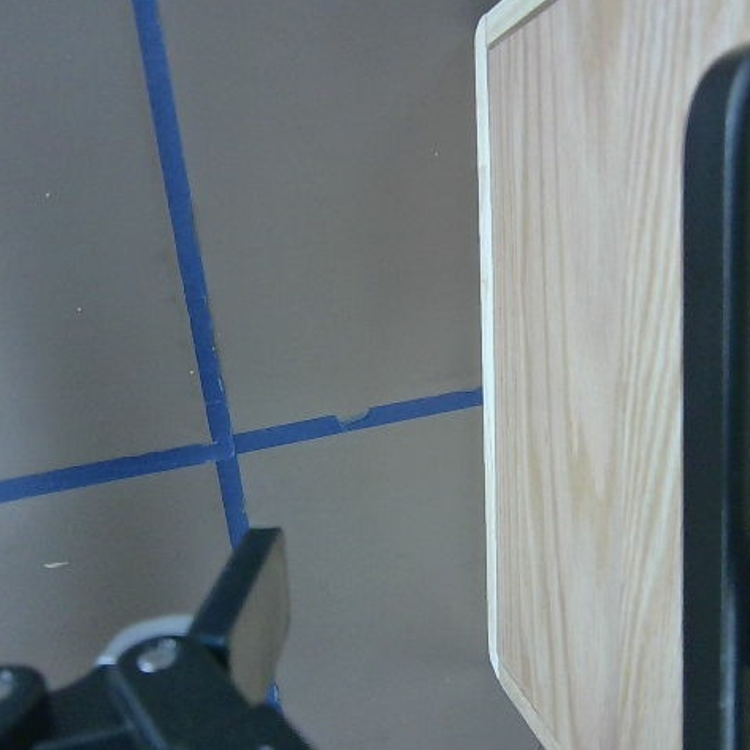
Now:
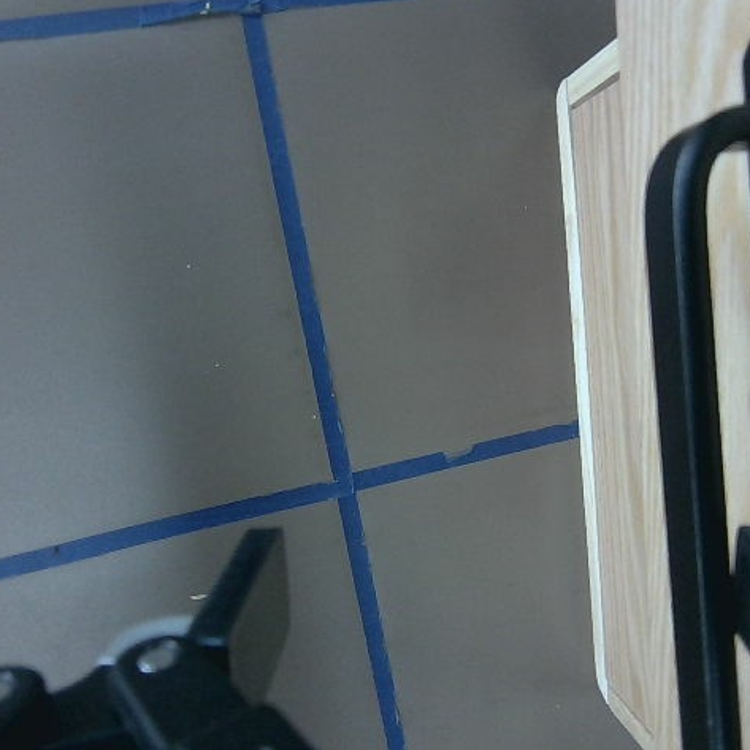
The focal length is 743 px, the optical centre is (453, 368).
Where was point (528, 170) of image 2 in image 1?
[441, 113]
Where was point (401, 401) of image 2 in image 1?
[291, 359]
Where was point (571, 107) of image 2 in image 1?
[489, 46]
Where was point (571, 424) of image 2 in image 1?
[475, 390]
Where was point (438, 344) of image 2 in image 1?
[334, 298]
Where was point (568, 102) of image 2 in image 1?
[486, 40]
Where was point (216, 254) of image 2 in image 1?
[80, 183]
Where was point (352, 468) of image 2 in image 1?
[234, 429]
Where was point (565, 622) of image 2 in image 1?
[459, 595]
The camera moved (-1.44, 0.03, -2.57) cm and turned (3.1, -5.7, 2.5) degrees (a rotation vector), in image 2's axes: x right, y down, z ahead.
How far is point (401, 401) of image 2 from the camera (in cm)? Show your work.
Match in image 1: (291, 359)
Lens distortion: small
With the camera's turn undone = (291, 359) rotated by (-3.1, 5.7, -2.5) degrees = (368, 404)
Shift in x = 368 - 401 = -33 px
Pixels from centre = 368 - 453 = -85 px
Depth = (focal length * move right - pixels from centre * move ahead) / shift = (743 * (-1.44) - (-85) * (-2.57)) / (-33) = (-1069.92 - 218.45) / (-33) = -1288.37 / (-33) = 39.0 cm
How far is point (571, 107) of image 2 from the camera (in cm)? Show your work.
Match in image 1: (489, 46)
Lens distortion: small
With the camera's turn undone = (489, 46) rotated by (-3.1, 5.7, -2.5) degrees = (549, 87)
Shift in x = 549 - 571 = -22 px
Pixels from centre = 549 - 453 = 96 px
Depth = (focal length * move right - pixels from centre * move ahead) / shift = (743 * (-1.44) - 96 * (-2.57)) / (-22) = (-1069.92 - (-246.72)) / (-22) = -823.2 / (-22) = 37.4 cm
